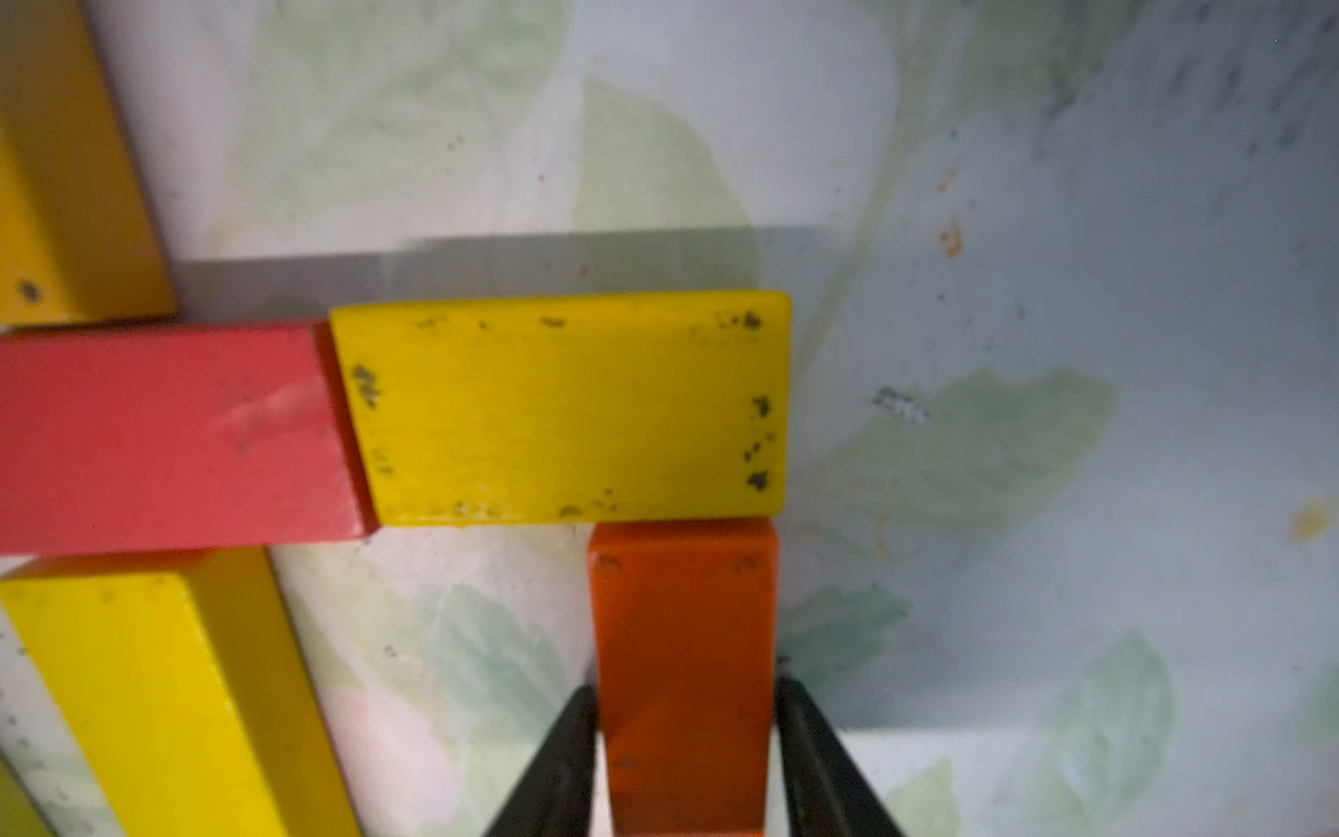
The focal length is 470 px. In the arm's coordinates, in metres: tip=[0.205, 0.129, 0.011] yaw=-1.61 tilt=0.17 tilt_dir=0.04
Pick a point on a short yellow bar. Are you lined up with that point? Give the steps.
Short yellow bar: pixel (565, 405)
Going straight down, the gripper lands at: (693, 698)
Gap right in the image ~ -0.019 m
Gap up in the image ~ 0.060 m
Image right, in the arm's axes = (cos(yaw), sin(yaw)) = (cos(-1.61), sin(-1.61)) = (-0.039, -0.999)
Image up, in the arm's axes = (-sin(yaw), cos(yaw)) = (0.999, -0.039)
Move = gap right * image right + gap up * image up = -0.019 * (-0.039, -0.999) + 0.060 * (0.999, -0.039) = (0.061, 0.017) m
New position = tip + move = (0.205, 0.129) + (0.061, 0.017) = (0.266, 0.146) m
Length of the move = sqrt(0.061**2 + 0.017**2) = 0.063 m
Lined up (within 0.02 m)? 0.063 >= 0.02, so no
